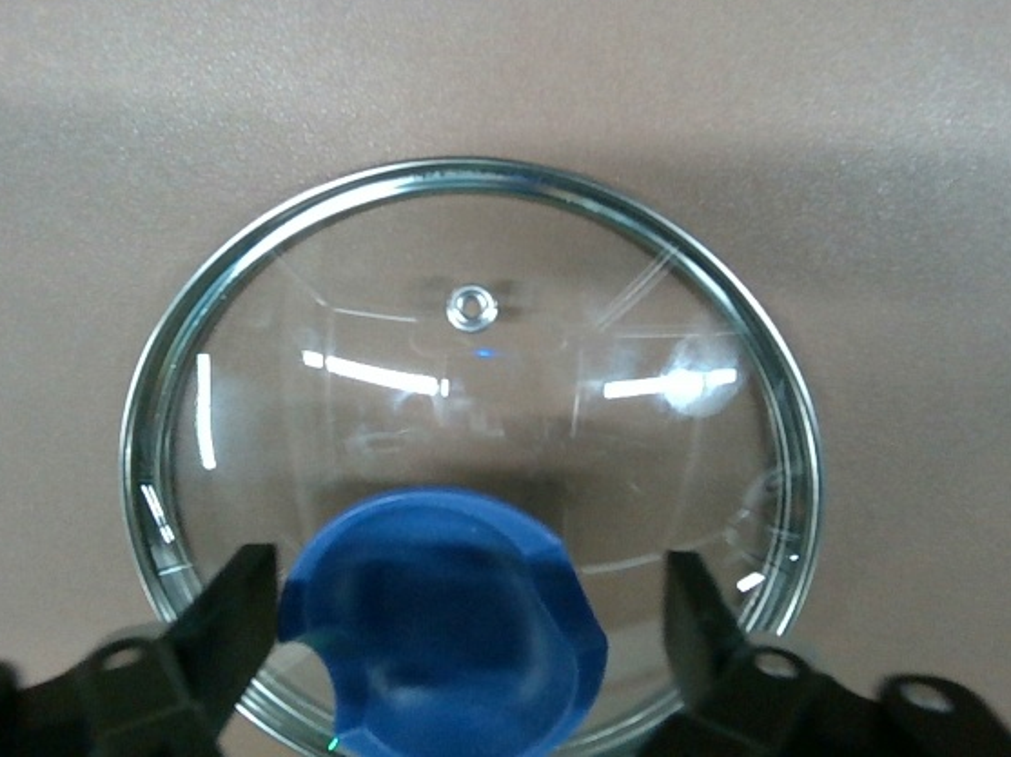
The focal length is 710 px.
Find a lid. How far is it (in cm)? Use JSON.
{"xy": [496, 329], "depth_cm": 17.0}
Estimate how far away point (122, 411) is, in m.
0.179
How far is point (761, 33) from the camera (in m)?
0.154
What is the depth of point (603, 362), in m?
0.171
